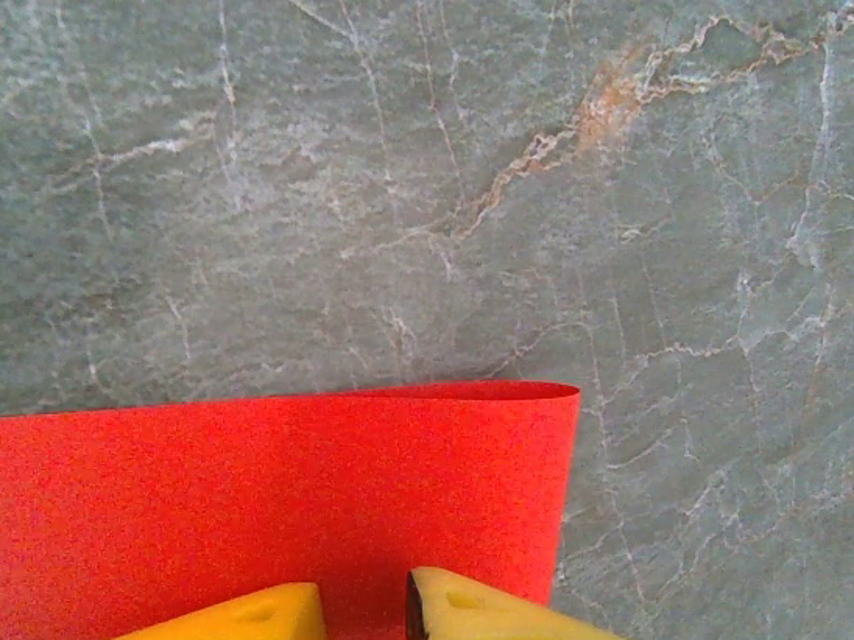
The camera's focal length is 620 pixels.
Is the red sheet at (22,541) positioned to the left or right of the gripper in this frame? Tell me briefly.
Left.
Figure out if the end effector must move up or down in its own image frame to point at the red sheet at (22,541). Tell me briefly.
Nudge it up.
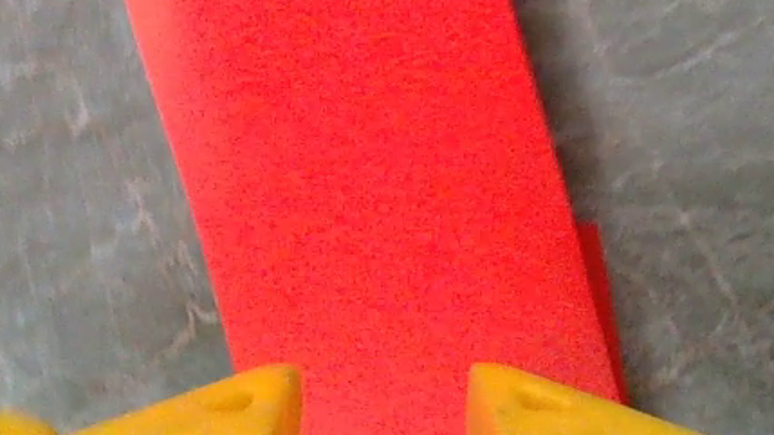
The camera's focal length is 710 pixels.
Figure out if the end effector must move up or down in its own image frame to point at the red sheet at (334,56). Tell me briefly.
Nudge it up.
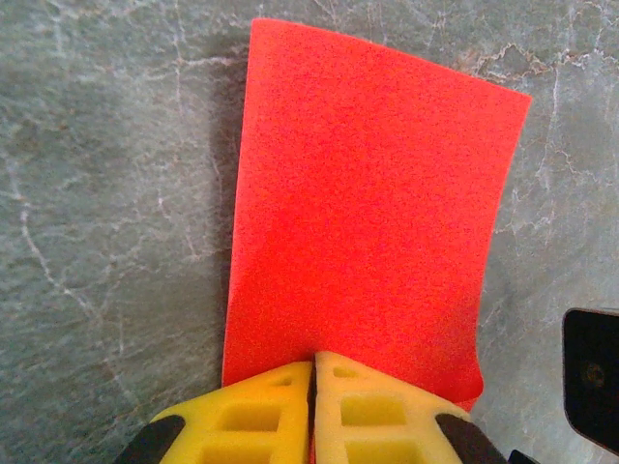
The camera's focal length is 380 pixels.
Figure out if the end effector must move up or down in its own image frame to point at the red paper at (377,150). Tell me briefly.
Nudge it up.
